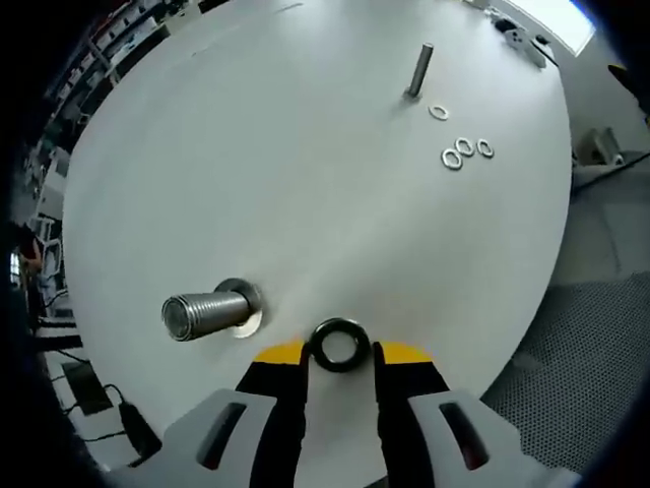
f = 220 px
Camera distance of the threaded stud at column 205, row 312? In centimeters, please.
Around 7.5 cm.

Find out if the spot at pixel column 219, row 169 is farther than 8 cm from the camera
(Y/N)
Y

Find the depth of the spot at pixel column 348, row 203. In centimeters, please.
Looks like 13.5 cm.

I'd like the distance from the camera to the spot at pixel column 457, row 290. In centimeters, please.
About 12.5 cm.

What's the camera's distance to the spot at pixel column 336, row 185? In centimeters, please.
I'd say 13.7 cm.

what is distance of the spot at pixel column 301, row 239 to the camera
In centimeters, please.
13.2 cm or so.

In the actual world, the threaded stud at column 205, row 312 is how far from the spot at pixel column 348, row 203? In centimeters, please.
10.3 cm

